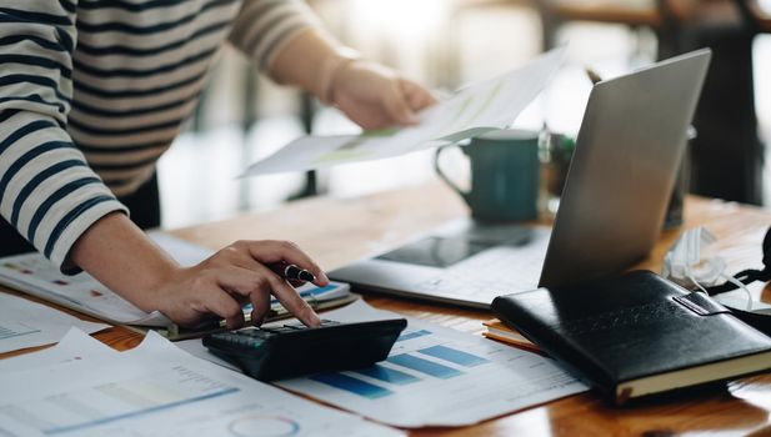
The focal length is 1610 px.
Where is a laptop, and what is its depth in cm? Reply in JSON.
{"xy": [585, 214], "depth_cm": 127.3}
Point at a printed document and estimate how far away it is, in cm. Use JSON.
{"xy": [432, 376], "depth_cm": 111.1}
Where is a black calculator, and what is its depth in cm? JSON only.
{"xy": [306, 346], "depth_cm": 109.2}
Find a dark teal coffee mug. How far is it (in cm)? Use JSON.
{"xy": [500, 175], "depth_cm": 155.4}
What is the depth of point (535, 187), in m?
1.566
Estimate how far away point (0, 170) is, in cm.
123.8
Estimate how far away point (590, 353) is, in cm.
108.2
